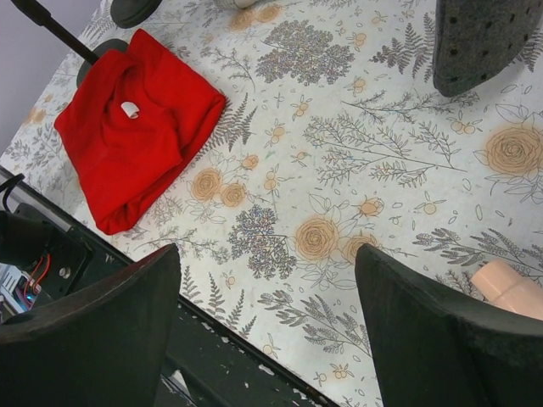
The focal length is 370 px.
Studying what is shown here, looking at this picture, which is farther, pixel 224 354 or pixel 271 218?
pixel 271 218

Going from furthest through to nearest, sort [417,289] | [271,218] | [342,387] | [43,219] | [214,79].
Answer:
[43,219], [214,79], [271,218], [342,387], [417,289]

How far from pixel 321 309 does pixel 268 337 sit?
0.053 m

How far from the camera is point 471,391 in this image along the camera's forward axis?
64 millimetres

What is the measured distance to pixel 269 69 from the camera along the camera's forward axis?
43.1cm

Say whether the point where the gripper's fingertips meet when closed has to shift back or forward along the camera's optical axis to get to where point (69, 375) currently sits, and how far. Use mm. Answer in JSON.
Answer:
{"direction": "back", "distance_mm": 81}

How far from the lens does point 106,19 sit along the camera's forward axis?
25.83 inches

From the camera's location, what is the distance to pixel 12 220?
1.426 ft

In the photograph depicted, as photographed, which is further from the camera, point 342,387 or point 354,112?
point 354,112

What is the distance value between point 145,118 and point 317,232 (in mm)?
276

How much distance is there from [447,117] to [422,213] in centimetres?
8.9

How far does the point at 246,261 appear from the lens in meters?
0.350

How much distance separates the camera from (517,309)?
225mm

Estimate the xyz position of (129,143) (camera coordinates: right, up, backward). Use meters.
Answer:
(-0.174, 0.073, -0.447)

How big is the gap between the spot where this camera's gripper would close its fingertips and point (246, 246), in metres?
0.210

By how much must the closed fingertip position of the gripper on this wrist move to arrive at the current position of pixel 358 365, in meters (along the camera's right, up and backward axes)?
(0.068, -0.102, -0.127)

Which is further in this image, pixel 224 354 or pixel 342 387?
pixel 224 354

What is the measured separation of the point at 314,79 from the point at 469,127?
165 millimetres

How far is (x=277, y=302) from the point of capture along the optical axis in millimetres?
322

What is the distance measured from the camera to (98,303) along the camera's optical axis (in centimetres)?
8.6

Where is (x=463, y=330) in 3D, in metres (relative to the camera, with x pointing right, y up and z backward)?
(0.035, -0.023, -0.067)

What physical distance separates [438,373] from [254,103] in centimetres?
38.1

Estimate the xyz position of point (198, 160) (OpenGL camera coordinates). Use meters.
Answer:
(-0.084, 0.049, -0.425)

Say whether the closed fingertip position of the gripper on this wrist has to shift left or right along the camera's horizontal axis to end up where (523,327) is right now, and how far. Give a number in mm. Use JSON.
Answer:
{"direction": "right", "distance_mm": 47}

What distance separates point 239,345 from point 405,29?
345mm

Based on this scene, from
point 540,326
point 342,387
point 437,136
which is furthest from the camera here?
point 437,136

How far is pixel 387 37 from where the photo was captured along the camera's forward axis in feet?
1.228
